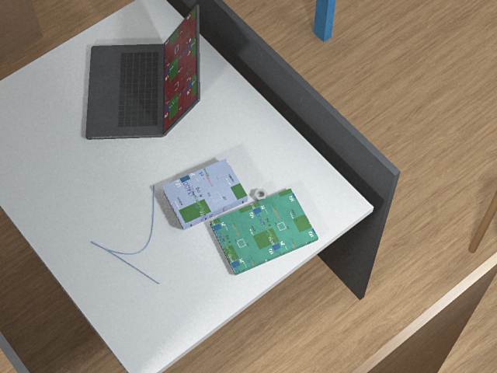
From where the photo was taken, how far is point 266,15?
12.064 ft

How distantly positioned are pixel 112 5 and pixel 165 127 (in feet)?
4.495

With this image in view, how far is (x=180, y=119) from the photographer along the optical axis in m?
2.450

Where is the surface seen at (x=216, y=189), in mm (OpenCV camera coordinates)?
(-87, 9, 2408)

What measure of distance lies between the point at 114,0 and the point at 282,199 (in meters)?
1.671

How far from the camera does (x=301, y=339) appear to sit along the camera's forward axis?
2987 mm

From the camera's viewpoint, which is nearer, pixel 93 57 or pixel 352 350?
pixel 93 57

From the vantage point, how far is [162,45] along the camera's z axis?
2.676 metres

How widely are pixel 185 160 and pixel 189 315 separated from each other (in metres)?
0.460

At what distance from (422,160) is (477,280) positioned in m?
1.388

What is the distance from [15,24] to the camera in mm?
3459

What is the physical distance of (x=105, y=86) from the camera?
8.535 feet

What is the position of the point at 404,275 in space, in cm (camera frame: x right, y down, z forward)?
(54.3, 31.0, 310.2)

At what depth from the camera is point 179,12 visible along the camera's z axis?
9.436 ft

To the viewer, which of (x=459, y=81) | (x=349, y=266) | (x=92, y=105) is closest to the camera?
(x=92, y=105)

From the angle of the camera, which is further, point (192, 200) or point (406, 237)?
point (406, 237)

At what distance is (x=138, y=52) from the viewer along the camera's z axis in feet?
8.736
